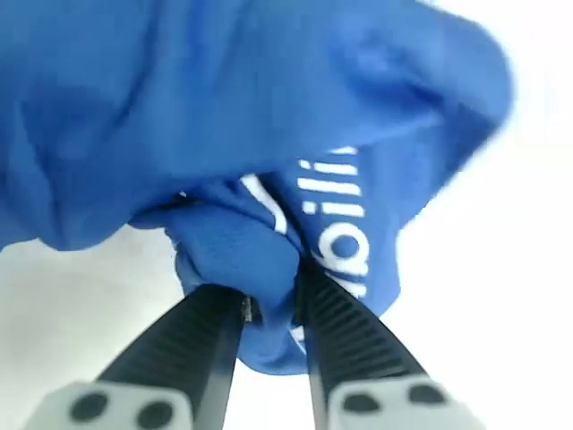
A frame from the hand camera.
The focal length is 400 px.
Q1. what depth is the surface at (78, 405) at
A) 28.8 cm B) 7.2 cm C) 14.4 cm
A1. B

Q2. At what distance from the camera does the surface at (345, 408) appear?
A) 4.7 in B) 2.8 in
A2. B

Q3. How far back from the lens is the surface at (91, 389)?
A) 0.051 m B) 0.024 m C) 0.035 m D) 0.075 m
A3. D

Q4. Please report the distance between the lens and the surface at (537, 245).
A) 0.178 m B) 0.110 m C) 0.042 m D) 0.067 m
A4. A

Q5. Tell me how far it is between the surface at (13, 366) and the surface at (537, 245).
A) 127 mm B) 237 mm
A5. B

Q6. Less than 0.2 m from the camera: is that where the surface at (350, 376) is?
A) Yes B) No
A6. A

